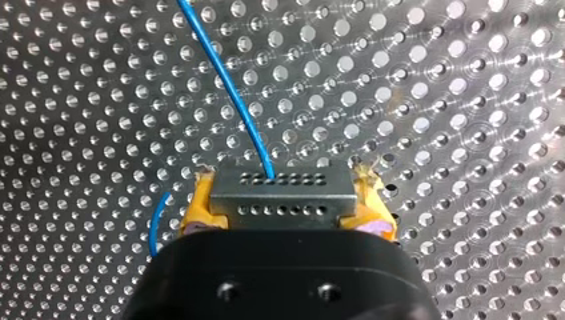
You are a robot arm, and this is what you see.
Q: What's the additional depth of the spot at pixel column 120, row 232 compared with the spot at pixel column 204, row 78, in meters?
A: ~0.064 metres
Q: As seen in the photo, which lies farther from the camera: the spot at pixel column 271, row 222 or the spot at pixel column 505, row 175?
A: the spot at pixel column 505, row 175
Q: How much is the distance from the spot at pixel column 469, row 204 to the grey multi-hole connector located at column 280, row 194, in meters?
A: ~0.163 metres
Q: What's the range from the camera to the grey multi-hole connector located at column 280, row 194, in meters?
A: ~0.125 metres
Q: Guess how far the spot at pixel column 315, row 114 is from the lens. [meters]
A: ~0.248 metres
